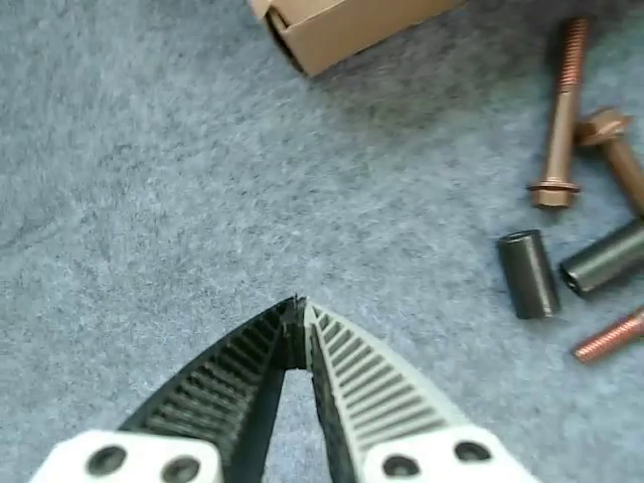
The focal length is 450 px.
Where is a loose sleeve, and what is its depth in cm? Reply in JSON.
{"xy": [529, 273], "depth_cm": 17.9}
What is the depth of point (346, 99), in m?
0.197
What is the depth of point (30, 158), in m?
0.224
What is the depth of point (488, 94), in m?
0.189
